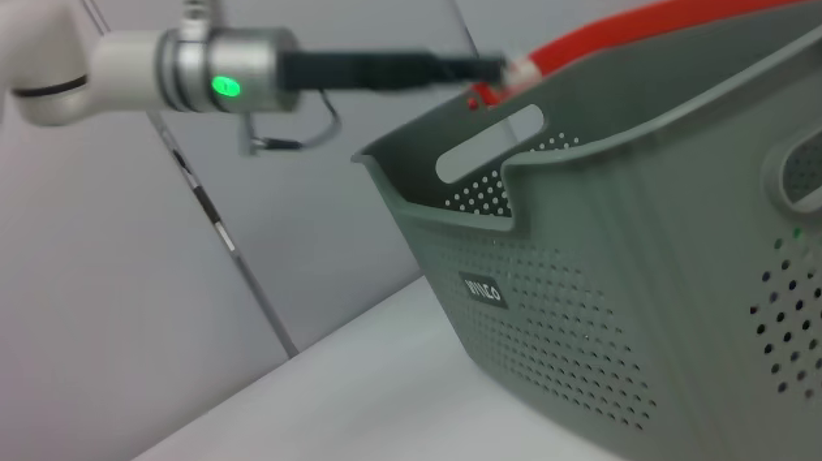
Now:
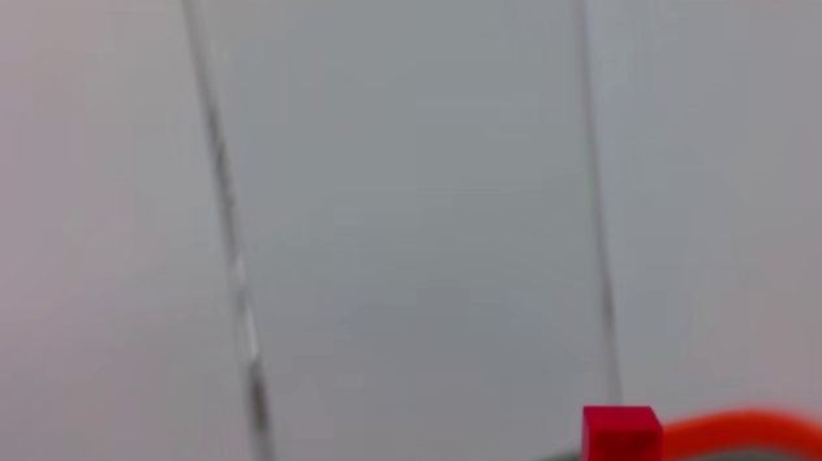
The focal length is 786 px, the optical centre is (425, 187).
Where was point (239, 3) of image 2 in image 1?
out of view
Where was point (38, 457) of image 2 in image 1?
[36, 304]
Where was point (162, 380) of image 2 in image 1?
[119, 212]
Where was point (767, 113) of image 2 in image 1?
out of view
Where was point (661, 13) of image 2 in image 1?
out of view
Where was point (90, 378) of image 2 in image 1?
[56, 226]
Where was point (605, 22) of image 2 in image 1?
out of view
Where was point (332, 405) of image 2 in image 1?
[271, 195]
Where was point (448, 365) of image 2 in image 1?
[357, 136]
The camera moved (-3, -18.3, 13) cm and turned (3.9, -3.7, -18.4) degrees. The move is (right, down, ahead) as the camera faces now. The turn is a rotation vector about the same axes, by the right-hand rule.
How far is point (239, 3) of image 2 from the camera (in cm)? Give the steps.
Match in image 1: out of view, so can't triangulate
Depth: about 67.1 cm
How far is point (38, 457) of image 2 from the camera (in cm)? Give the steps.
Match in image 1: (36, 304)
Lens distortion: small
Corrected for the turn = (36, 304) rotated by (-3.9, 3.7, 18.4) degrees = (69, 235)
Parallax in y = 235 - 457 = -222 px
Pixels from centre = 235 - 187 = 48 px
Depth = (focal length * move down - pixels from centre * move ahead) / parallax = (786 * (-18.3) - 48 * 13) / (-222) = (-14383.8 - 624) / (-222) = -15007.8 / (-222) = 67.6 cm
